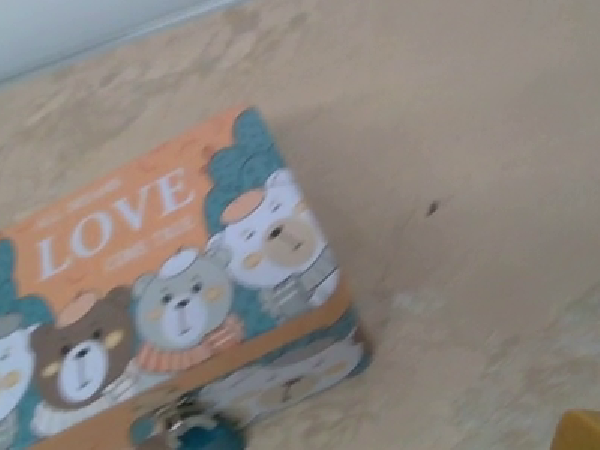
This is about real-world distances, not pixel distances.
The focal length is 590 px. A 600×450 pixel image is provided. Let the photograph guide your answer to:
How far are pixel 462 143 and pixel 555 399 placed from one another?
14.5 centimetres

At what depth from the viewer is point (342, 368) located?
0.872 ft

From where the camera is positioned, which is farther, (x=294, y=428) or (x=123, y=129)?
(x=123, y=129)

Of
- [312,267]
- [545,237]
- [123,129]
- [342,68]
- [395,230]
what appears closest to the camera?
[312,267]

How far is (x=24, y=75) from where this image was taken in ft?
1.992

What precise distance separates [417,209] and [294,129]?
10.6 cm

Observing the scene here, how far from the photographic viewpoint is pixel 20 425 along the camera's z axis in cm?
22.6

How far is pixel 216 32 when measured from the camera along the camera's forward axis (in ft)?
1.561

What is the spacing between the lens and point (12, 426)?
22.7 cm

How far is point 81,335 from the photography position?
243mm

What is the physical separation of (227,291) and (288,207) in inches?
1.73

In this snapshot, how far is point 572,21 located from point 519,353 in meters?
0.211

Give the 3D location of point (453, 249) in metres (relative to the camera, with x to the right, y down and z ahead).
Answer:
(0.075, 0.012, 0.298)

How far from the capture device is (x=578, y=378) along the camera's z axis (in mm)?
247

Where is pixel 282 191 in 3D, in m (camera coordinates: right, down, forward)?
(-0.008, -0.014, 0.254)

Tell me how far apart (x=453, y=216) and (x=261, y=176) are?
10.6cm

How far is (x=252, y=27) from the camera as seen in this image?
0.463 m

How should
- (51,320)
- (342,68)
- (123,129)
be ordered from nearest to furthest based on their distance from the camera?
(51,320)
(342,68)
(123,129)

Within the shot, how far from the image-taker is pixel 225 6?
49.1 cm

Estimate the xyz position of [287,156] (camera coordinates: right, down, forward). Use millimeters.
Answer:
(-8, -42, 369)

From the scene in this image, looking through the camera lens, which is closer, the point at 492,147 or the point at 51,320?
the point at 51,320

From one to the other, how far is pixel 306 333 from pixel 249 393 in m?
0.045

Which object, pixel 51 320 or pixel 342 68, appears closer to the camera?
pixel 51 320
